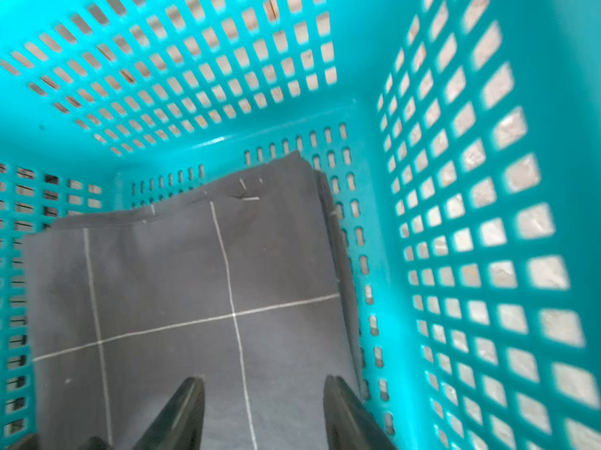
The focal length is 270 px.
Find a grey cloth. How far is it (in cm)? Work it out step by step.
Pixel: (141, 259)
Edge pixels: (30, 336), (355, 315)
Span in pixels = √((355 − 30)² + (336 − 315)²) = 326 px
Physical span ≈ 19.9 cm
Distance = focal length × physical span / span in pixels = 270 × 19.9 / 326 = 16.5 cm
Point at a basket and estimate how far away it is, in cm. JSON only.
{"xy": [478, 117], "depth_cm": 8.6}
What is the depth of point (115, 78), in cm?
15.5
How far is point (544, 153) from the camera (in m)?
0.067
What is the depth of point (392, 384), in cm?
15.9
